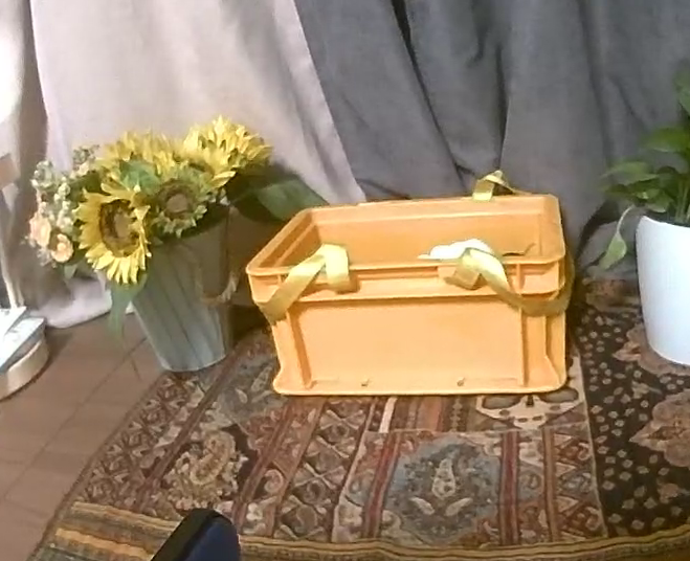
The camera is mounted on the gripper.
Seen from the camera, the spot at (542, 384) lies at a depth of 58.7 centimeters.
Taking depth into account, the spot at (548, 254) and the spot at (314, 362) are 25.6 centimeters apart.
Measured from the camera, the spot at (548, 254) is 53.8 centimeters away.
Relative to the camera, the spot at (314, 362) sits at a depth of 64.7 centimeters.
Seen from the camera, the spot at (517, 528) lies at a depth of 44.1 centimeters.
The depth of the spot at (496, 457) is 51.9 centimeters.
